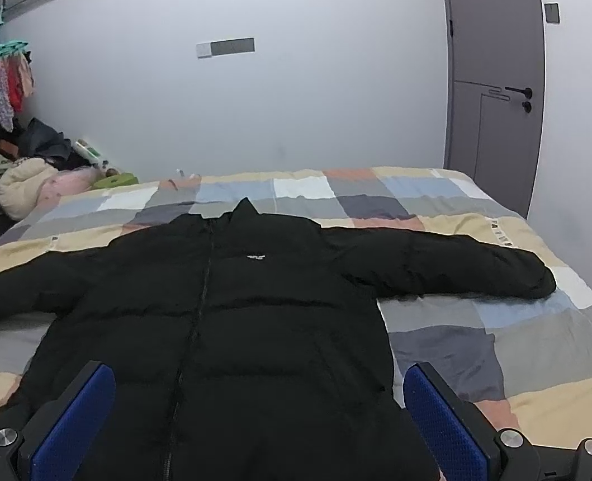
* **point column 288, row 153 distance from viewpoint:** 211cm
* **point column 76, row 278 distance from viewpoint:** 58cm
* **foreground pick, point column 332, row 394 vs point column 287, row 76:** point column 332, row 394
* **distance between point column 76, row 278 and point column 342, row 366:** 53cm
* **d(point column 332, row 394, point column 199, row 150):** 194cm
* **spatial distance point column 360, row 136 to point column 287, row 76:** 58cm
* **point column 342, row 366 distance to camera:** 44cm
